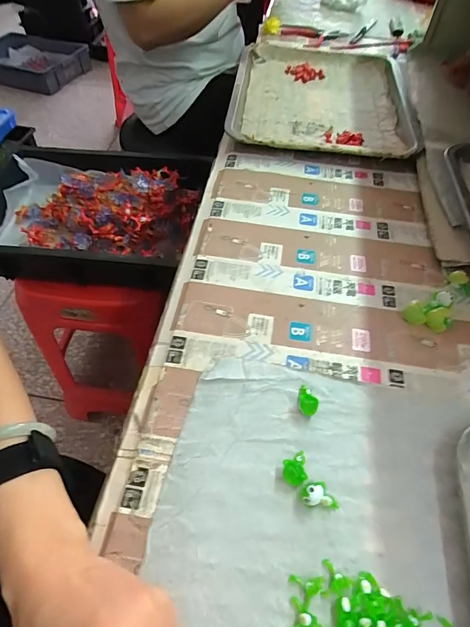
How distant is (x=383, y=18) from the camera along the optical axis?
2.749 feet

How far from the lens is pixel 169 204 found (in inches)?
29.75

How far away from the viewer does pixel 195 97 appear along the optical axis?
93.2 centimetres

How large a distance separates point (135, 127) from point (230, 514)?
3.510 feet

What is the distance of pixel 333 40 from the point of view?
2.407 ft

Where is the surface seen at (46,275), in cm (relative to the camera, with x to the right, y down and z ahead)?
(-35.0, -7.0, 71.3)

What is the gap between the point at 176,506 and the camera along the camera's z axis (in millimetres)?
262

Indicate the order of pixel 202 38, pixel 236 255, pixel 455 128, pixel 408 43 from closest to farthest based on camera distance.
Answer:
pixel 236 255
pixel 455 128
pixel 408 43
pixel 202 38

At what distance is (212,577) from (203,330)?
0.608ft

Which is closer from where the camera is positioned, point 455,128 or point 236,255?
point 236,255

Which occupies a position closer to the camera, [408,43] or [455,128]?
[455,128]

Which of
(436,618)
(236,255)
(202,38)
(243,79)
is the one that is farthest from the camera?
(202,38)

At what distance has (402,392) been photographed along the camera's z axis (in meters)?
0.318

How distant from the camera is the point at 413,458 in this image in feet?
0.932

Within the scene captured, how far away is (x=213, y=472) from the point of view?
27.7cm

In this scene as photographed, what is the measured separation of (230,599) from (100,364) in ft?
3.467

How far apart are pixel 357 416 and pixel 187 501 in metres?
0.144

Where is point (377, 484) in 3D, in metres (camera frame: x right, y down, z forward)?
(0.102, 0.121, 0.274)

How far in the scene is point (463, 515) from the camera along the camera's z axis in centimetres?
26.4

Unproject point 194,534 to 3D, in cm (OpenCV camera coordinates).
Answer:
(-2.7, 14.5, 25.3)

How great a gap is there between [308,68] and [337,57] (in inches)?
3.70

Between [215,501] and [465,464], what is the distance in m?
0.183

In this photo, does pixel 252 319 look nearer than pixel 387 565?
No
